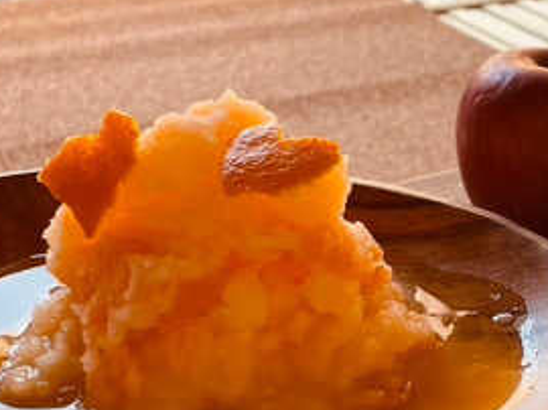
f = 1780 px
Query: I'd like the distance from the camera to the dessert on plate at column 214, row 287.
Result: 46.5 cm
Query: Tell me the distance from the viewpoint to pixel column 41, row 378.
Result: 47.5 cm
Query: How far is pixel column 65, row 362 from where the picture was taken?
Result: 47.8 cm
